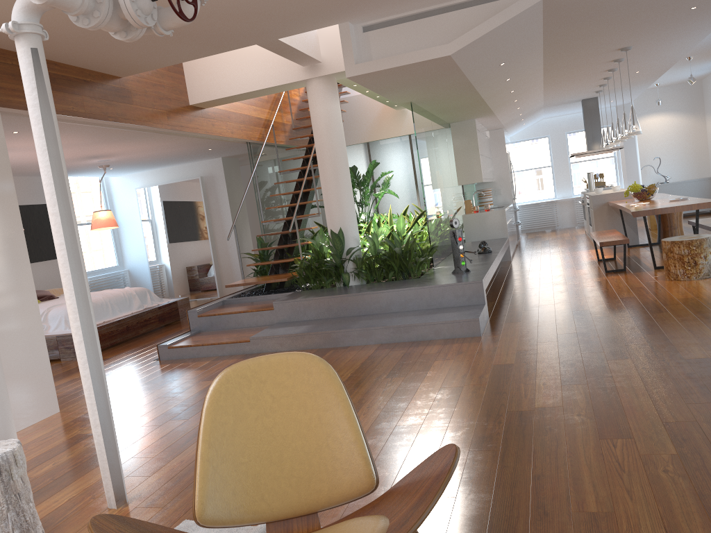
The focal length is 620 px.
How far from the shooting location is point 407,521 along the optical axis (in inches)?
58.5

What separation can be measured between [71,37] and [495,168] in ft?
29.3

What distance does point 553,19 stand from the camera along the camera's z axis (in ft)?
17.3

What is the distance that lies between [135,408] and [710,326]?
411 cm

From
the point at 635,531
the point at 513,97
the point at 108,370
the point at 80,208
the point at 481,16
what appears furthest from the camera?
the point at 80,208

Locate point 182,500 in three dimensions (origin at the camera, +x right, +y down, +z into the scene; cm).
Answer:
(-78, 106, 277)

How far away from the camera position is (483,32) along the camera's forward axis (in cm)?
479

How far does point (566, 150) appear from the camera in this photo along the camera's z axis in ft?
45.9

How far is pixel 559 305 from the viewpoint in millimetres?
5758

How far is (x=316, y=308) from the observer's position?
606cm

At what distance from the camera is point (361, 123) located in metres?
10.7

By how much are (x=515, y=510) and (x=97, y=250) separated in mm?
9888

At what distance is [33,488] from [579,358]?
10.8ft

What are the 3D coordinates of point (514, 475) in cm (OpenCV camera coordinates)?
(66, 86, 254)

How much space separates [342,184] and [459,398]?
11.2 ft

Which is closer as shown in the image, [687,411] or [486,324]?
[687,411]

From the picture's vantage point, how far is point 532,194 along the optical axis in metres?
14.4

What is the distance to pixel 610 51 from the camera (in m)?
7.07

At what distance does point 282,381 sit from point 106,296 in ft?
20.8

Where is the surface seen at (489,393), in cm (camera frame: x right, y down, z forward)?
(78, 74, 361)

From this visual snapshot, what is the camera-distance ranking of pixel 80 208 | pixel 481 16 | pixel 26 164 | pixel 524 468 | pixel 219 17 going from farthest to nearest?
pixel 80 208 > pixel 26 164 > pixel 481 16 > pixel 219 17 > pixel 524 468

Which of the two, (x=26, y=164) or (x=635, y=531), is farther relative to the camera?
(x=26, y=164)

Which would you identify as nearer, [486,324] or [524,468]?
[524,468]
